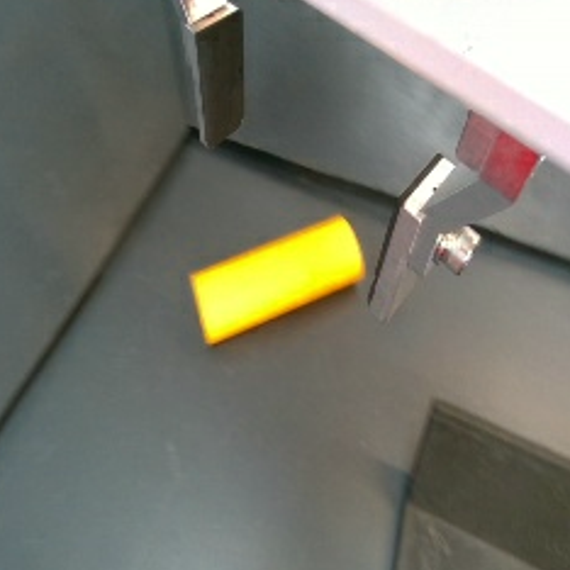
For the surface at 66,330 and the surface at 157,539, which is farther from the camera? the surface at 66,330
The surface at 349,45 is further than the surface at 503,437 by how much? 10.0 cm
The surface at 196,347 from the surface at 32,176, distance? 12.3 cm
Tell me how far into the scene the surface at 196,347 sits, measured from the camera. 22.6 cm
How far is the surface at 32,176 from where the picture was taken? 21.7 cm
What's the z-distance of the surface at 300,276 from the camera? 22.6 cm
How far is the surface at 503,437 from the surface at 349,45? 20.9 cm
